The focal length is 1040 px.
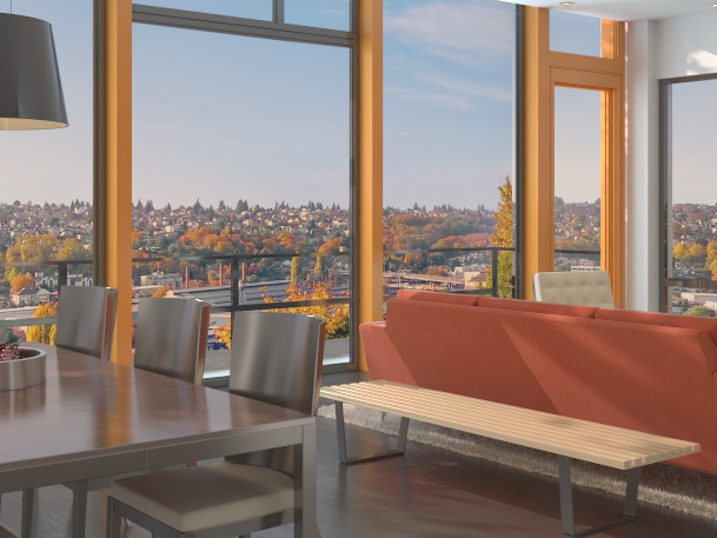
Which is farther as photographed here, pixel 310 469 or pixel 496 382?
pixel 496 382

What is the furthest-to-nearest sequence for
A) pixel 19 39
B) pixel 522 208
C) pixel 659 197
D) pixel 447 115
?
pixel 659 197, pixel 522 208, pixel 447 115, pixel 19 39

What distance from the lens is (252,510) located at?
9.94 ft

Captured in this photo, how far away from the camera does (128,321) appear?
7041 millimetres

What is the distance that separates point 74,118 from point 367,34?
256cm

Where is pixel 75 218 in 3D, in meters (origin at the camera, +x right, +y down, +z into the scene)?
(-1.90, -0.34, 6.97)

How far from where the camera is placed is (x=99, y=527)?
4.32 metres

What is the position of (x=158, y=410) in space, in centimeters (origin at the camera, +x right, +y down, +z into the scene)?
(-60, 42, 312)

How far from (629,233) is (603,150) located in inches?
34.1

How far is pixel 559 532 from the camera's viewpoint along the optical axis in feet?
14.2

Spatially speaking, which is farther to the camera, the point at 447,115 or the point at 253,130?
the point at 447,115

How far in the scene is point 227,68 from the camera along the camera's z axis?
7652 millimetres

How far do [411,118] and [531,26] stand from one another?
5.38ft

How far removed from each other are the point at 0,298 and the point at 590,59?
5.98 m

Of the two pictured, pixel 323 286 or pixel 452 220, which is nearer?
pixel 323 286

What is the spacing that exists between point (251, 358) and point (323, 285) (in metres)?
4.81

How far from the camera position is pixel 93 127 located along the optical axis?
701cm

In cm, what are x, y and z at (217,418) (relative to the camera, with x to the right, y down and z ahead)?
(-40, 43, 300)

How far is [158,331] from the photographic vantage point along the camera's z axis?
4029 mm

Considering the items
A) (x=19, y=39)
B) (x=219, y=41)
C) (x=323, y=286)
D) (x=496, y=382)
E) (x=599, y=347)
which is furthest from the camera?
(x=323, y=286)

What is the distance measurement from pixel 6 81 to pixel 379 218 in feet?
17.2

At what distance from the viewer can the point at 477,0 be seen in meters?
9.23

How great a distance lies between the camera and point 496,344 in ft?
17.5
